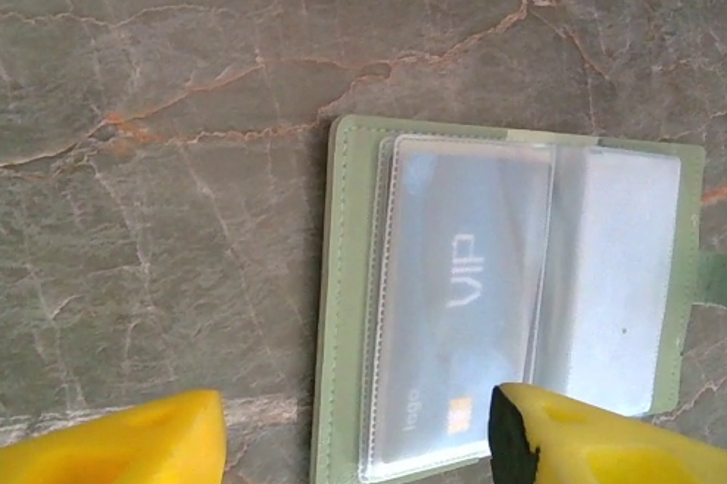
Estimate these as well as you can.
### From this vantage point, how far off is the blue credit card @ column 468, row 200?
160 millimetres.

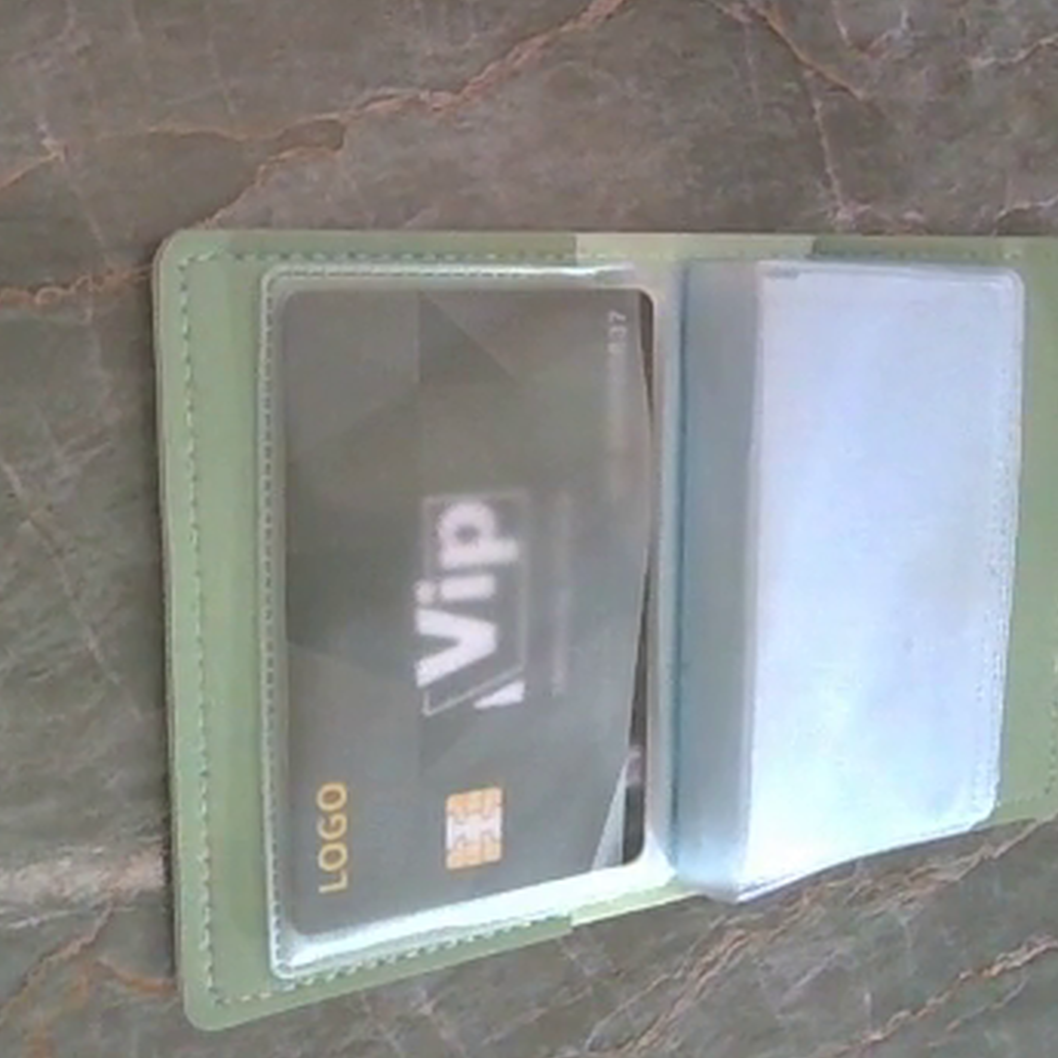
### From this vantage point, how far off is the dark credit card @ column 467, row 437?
161 millimetres.

